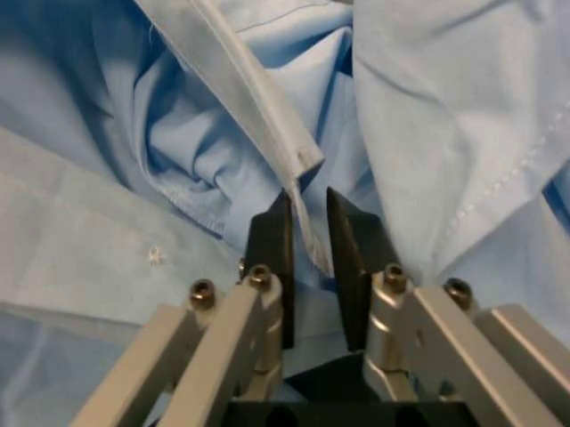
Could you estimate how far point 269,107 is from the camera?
0.403 ft

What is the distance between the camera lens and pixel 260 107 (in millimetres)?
124
